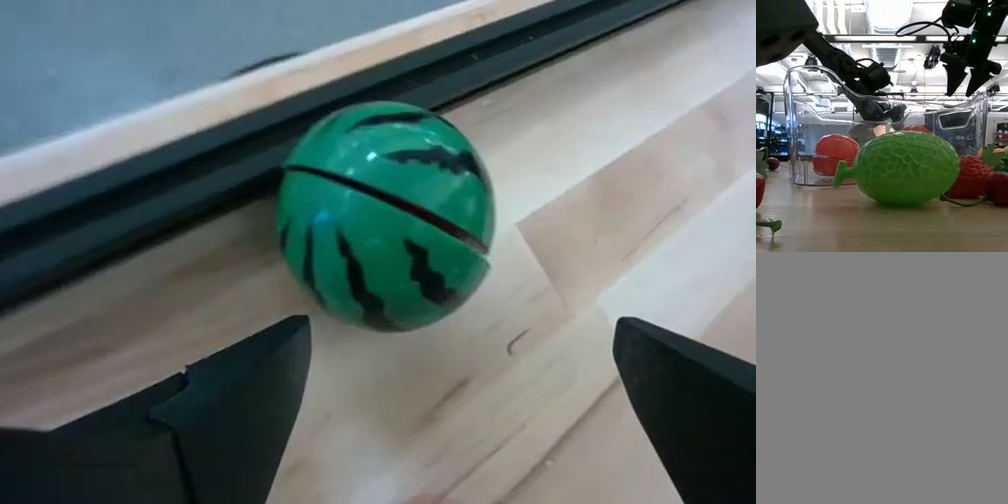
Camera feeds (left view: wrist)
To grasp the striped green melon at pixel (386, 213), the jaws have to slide left.
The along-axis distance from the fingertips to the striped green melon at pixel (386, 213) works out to 6 millimetres.
